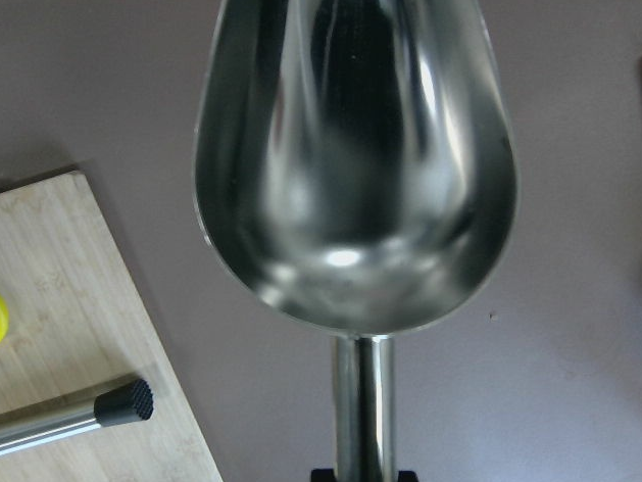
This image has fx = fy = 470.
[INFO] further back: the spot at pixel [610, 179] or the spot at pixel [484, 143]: the spot at pixel [610, 179]
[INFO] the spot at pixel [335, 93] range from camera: 0.14 m
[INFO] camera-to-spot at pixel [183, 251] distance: 0.37 m
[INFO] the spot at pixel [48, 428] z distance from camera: 0.36 m
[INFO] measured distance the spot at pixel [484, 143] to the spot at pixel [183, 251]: 0.28 m
